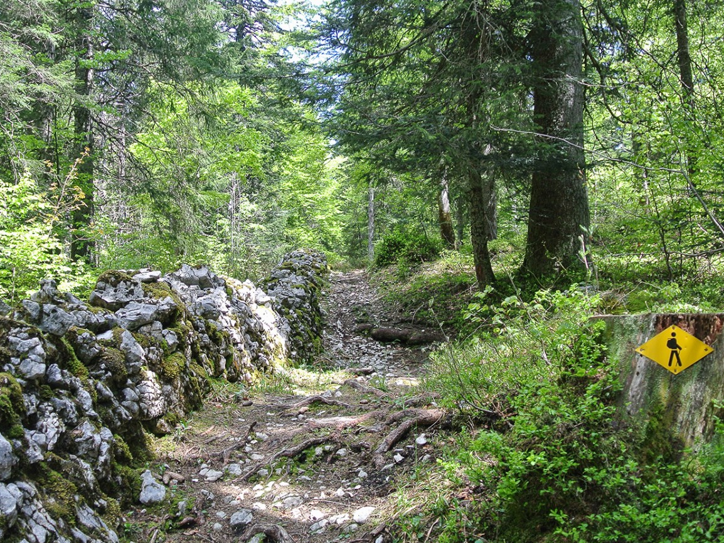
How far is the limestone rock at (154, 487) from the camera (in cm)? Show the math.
Endpoints: (150, 470), (150, 504)
Real size ≈ 28.8 cm
Size in pixels = 504 − 470 = 34 px
Focal length ≈ 500 px
Depth = focal length × real size ÷ size in pixels = 500 × 28.8 ÷ 34 = 423.5 cm
